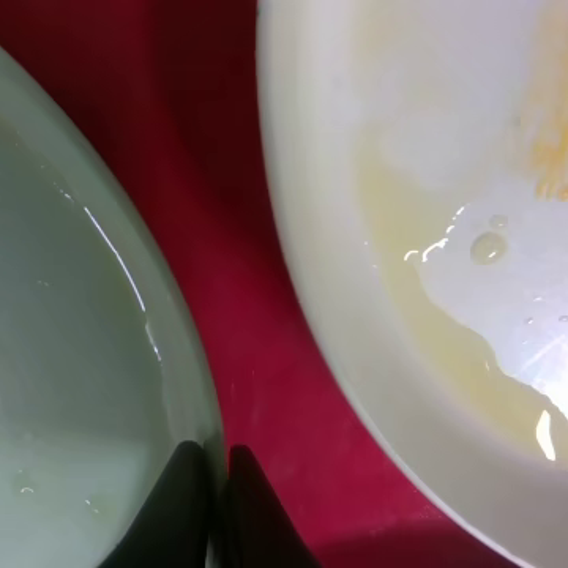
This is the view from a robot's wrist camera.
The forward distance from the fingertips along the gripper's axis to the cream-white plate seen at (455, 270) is 1.1 centimetres.
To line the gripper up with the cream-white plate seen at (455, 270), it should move 4.3 centimetres right and 3.5 centimetres up.
